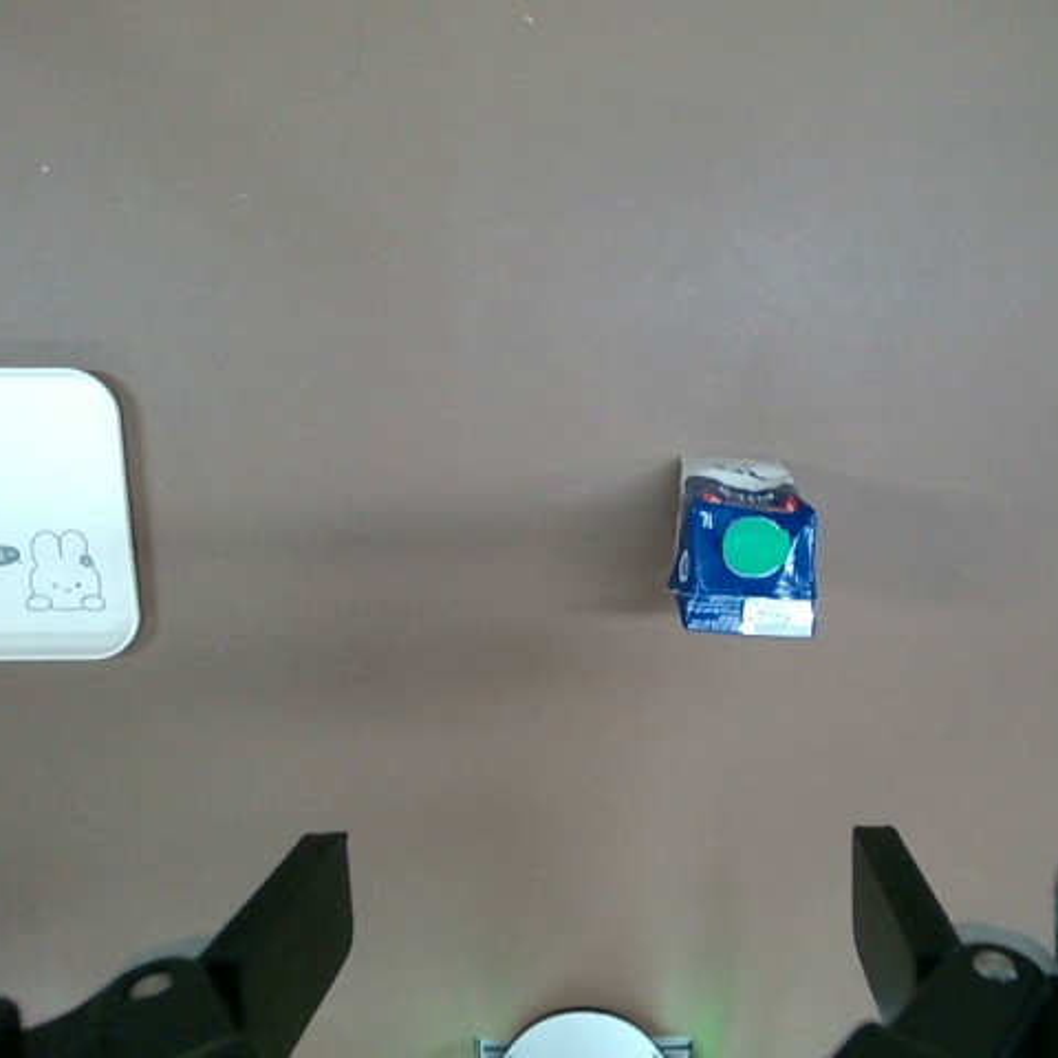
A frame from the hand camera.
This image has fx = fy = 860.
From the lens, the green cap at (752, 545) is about 18.0in away.
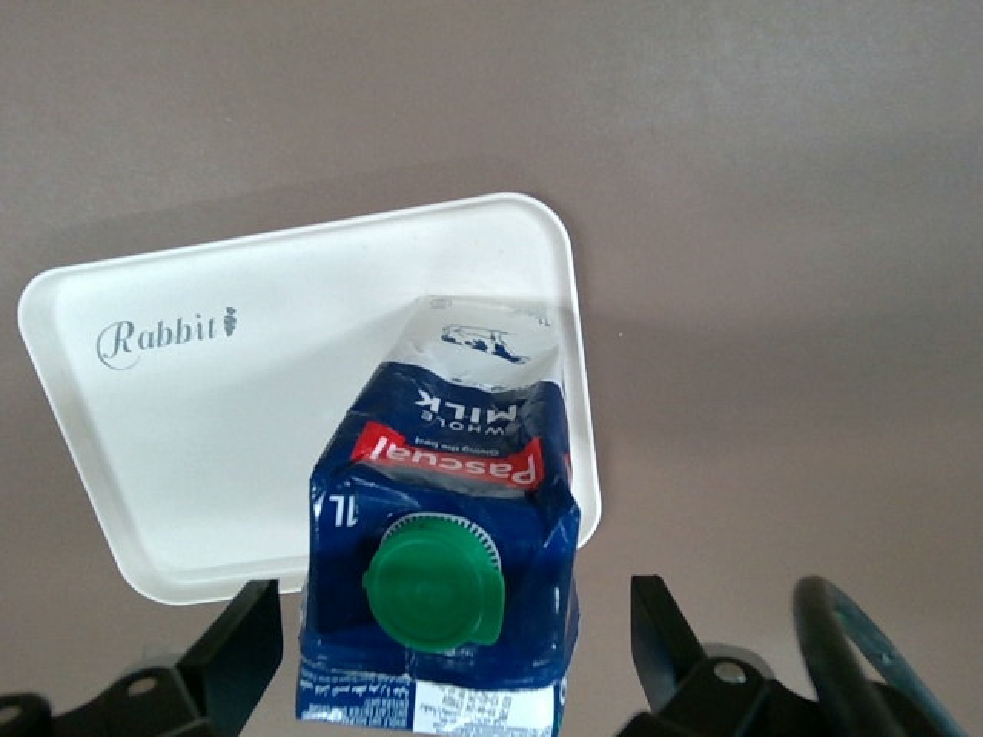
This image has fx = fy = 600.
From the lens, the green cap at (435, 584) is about 5.5in away.
